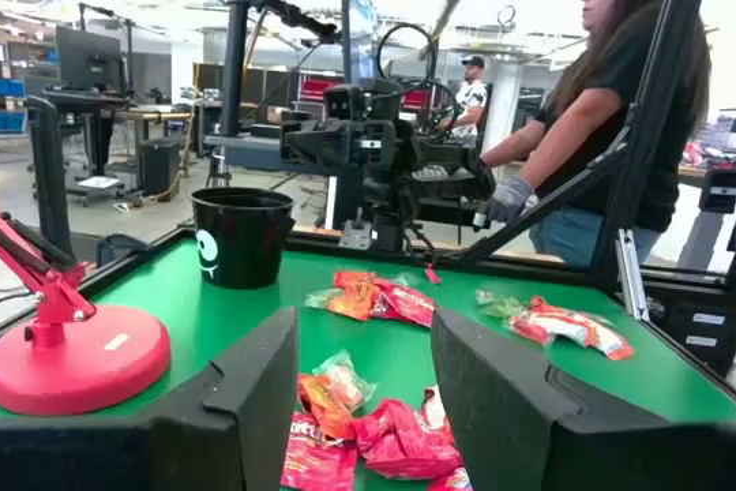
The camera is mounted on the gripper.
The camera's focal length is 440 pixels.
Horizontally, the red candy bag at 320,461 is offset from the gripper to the left.
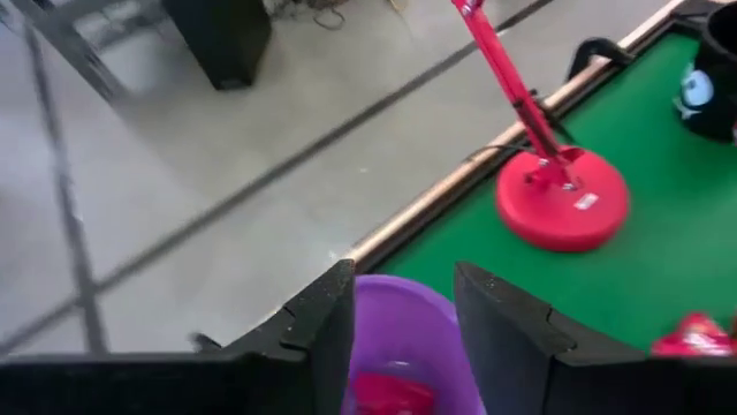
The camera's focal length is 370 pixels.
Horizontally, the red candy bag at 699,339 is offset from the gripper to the right.
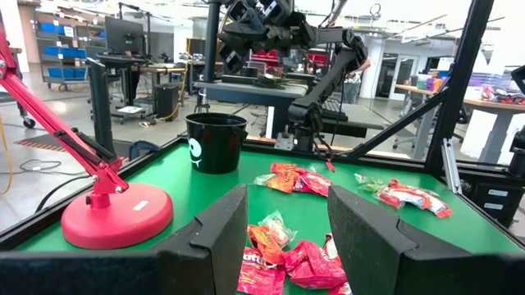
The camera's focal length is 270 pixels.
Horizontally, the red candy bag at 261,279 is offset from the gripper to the left.
